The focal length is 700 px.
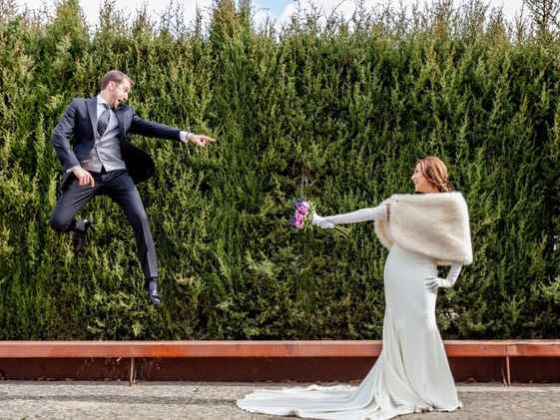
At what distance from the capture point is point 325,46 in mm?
6883

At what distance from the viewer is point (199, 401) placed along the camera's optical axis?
5406 millimetres

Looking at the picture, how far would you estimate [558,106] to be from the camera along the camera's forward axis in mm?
6584

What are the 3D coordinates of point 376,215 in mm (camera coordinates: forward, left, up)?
(5348, -737, -46)

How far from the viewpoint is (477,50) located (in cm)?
685

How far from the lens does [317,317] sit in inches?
261

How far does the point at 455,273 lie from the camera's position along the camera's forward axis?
17.4 feet

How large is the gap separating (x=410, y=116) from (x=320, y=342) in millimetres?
2324

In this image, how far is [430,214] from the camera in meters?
5.18

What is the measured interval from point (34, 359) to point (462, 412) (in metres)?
3.92

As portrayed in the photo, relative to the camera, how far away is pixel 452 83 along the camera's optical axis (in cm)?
665

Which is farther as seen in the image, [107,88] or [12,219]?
[12,219]

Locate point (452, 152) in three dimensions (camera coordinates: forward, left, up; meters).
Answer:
(6.74, -1.66, 0.56)

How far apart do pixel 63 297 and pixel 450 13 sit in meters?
4.74

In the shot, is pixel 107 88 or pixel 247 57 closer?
pixel 107 88

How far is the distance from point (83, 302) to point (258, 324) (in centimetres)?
167

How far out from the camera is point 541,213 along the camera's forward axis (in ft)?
21.9

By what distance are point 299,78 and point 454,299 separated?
2.58 metres

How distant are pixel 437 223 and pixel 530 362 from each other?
2128mm

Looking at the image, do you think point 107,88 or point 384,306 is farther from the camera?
point 384,306

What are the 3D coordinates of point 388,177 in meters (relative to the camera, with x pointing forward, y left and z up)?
(6.63, -1.03, 0.31)
